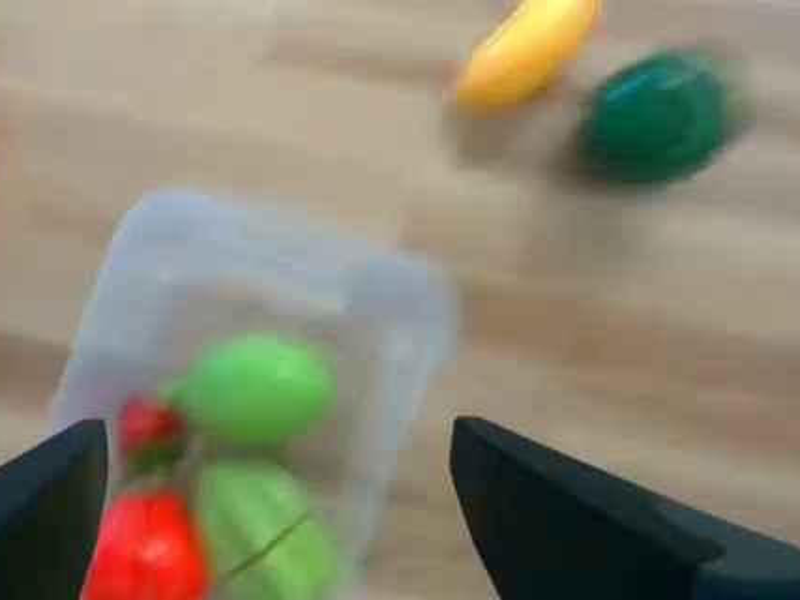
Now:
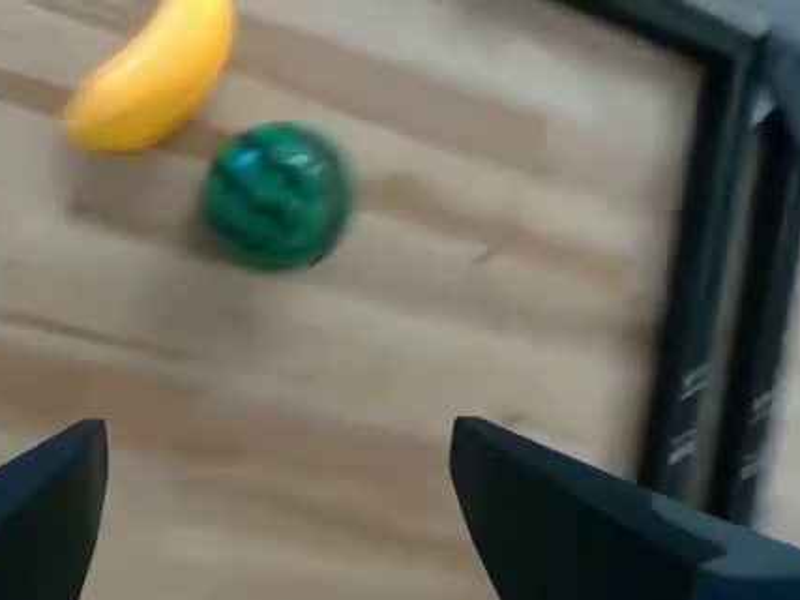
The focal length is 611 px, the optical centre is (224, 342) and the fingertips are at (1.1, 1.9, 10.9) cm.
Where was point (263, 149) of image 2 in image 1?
[645, 75]
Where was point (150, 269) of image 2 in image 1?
[528, 202]
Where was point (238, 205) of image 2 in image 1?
[623, 127]
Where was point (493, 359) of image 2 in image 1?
out of view
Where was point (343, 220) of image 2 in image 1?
[729, 128]
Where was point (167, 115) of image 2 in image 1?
[541, 71]
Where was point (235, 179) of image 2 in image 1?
[616, 107]
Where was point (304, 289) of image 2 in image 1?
[675, 207]
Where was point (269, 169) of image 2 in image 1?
[653, 90]
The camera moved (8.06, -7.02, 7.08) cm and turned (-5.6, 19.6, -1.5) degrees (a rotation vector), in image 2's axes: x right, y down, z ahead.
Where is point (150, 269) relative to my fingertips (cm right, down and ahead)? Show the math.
Match in image 1: (528, 202)
Lens distortion: small
Corrected for the turn = (528, 202) rotated by (5.6, -19.6, 1.5) degrees = (306, 160)
Parallax in x = 306 - 150 = 156 px
Pixels from centre = 306 - 224 = 82 px
Depth = (focal length · move right - pixels from centre · move ahead) / parallax = (611 · 8.06 - 82 · 7.08) / 156 = (4924.66 - 580.56) / 156 = 4344.1 / 156 = 27.8 cm
Right of the camera = (x - centre x) · depth / focal length = (150 - 224) · 27.8 / 611 = -3.4 cm
Down from the camera = (y - centre y) · depth / focal length = (269 - 342) · 27.8 / 611 = -3.3 cm
Offset = (right, down, depth) - fingertips = (-3.4, -3.3, 27.8) - (1.1, 1.9, 10.9) = (-4.5, -5.2, 16.9) cm
Between the fingers? no
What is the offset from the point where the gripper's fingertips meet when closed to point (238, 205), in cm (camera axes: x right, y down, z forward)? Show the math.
Match in image 1: (623, 127)
Lens distortion: small
Corrected for the turn = (623, 127) rotated by (5.6, -19.6, 1.5) degrees = (385, 101)
Parallax in x = 385 - 238 = 147 px
Pixels from centre = 385 - 224 = 161 px
Depth = (focal length · move right - pixels from centre · move ahead) / parallax = (611 · 8.06 - 161 · 7.08) / 147 = (4924.66 - 1139.88) / 147 = 3784.78 / 147 = 25.7 cm
Right of the camera = (x - centre x) · depth / focal length = (238 - 224) · 25.7 / 611 = 0.6 cm
Down from the camera = (y - centre y) · depth / focal length = (205 - 342) · 25.7 / 611 = -5.8 cm
Offset = (right, down, depth) - fingertips = (0.6, -5.8, 25.7) - (1.1, 1.9, 10.9) = (-0.5, -7.7, 14.8) cm
Between the fingers? no
